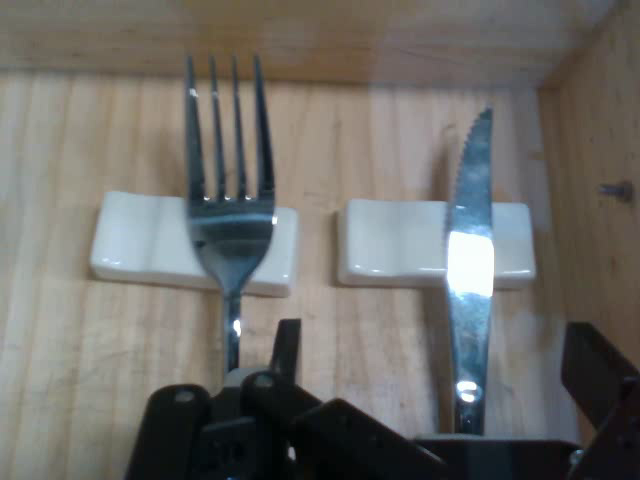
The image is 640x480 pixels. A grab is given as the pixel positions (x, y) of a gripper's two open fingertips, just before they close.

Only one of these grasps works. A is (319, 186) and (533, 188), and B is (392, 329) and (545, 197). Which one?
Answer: A

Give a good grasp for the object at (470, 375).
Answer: [[402, 177], [524, 334]]

